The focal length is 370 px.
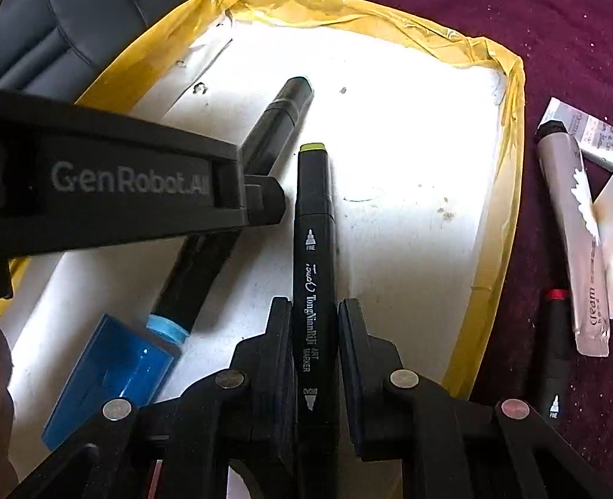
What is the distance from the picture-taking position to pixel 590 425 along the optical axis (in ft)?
0.335

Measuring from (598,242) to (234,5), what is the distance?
234 millimetres

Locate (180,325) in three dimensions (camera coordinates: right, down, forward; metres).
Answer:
(-0.042, 0.026, 0.116)

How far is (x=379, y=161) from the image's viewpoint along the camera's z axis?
16.3 centimetres

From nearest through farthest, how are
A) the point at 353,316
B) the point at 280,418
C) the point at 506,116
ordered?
1. the point at 280,418
2. the point at 353,316
3. the point at 506,116

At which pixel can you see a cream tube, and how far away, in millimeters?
(578, 239), 119 millimeters

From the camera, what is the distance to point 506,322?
12.8 centimetres

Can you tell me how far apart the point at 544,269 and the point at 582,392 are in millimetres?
56

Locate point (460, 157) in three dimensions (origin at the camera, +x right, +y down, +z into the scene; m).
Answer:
(0.073, -0.042, 0.158)

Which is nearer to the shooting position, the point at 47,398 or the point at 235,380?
the point at 235,380

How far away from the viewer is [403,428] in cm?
6.9

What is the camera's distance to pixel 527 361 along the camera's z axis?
0.119 metres

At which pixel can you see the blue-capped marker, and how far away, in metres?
(281,114), 0.163 metres

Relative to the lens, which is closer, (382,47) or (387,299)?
(387,299)

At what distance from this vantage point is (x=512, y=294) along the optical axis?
132 millimetres

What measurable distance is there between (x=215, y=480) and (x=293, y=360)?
59 millimetres

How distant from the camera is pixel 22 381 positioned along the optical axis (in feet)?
0.425

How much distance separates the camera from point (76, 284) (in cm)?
15.2

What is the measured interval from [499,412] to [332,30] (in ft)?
0.639
